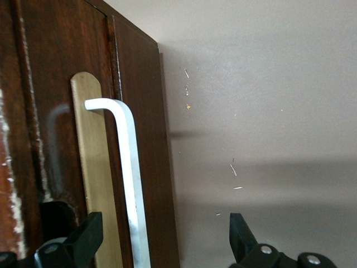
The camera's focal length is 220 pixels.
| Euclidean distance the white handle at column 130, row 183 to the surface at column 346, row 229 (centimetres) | 26.1 |
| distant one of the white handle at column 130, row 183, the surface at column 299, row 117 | surface at column 299, row 117 |
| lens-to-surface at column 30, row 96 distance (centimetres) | 11.8 |
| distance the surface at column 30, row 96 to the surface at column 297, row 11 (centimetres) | 27.8 |
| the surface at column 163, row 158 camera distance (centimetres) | 28.0 |
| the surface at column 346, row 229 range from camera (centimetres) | 25.0 |
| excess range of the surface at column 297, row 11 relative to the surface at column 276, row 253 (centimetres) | 14.3 |
